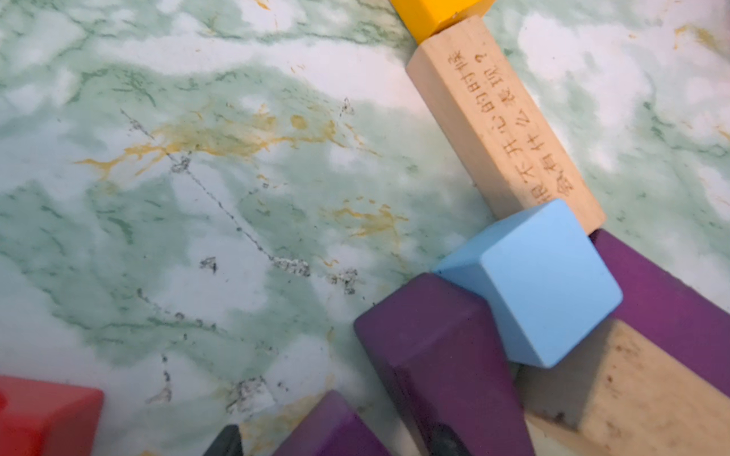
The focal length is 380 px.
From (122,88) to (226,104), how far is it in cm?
3.1

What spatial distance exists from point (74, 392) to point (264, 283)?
5.2 centimetres

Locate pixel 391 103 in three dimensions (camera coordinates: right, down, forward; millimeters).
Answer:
(9, -40, 132)

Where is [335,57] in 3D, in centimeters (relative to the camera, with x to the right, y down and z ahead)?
(-1.1, -5.4, 13.0)

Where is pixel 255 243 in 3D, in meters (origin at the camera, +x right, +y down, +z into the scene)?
(-0.033, 0.004, 0.111)

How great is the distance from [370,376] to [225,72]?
99 mm

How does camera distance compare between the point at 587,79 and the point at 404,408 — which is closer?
the point at 404,408

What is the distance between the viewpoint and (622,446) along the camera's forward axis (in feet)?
0.330

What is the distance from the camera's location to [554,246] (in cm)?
10.3

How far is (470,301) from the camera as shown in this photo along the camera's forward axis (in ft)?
0.344

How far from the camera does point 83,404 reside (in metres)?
0.081

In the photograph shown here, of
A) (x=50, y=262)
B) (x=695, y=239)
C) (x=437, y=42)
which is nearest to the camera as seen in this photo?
(x=50, y=262)

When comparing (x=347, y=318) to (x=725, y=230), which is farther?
(x=725, y=230)

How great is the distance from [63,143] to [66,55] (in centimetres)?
2.6

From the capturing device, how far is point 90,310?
0.096 metres

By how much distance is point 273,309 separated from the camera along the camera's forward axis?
0.109 metres

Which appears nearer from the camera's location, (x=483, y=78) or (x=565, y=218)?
(x=565, y=218)

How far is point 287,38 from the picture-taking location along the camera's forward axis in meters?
0.126

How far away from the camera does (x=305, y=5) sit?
0.426 feet

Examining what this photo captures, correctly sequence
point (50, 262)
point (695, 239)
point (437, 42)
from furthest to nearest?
point (695, 239) → point (437, 42) → point (50, 262)

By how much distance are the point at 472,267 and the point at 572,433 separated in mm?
45

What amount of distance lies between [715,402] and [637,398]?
2.4 centimetres

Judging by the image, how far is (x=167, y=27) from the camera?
116mm
